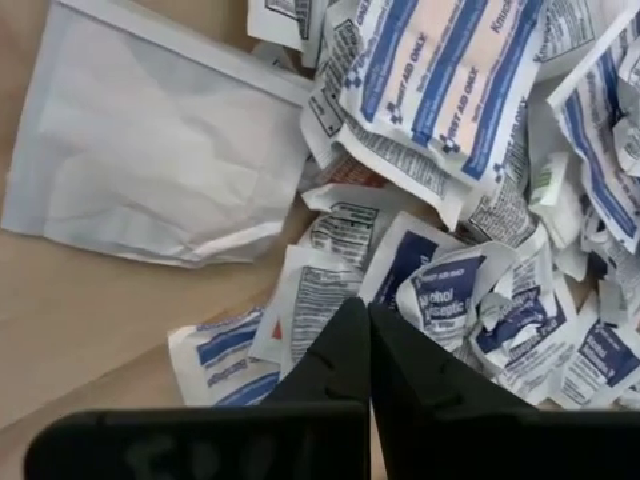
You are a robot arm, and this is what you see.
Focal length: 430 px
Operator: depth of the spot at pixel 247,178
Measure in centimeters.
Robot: approximately 11.2 centimeters
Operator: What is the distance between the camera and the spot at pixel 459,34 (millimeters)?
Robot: approximately 113 millimeters
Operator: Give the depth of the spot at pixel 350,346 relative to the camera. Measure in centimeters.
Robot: approximately 7.9 centimeters
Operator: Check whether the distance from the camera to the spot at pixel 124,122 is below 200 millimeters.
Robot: yes
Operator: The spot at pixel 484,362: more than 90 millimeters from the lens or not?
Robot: yes
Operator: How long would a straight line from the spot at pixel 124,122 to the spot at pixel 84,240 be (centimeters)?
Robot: approximately 3.1 centimeters
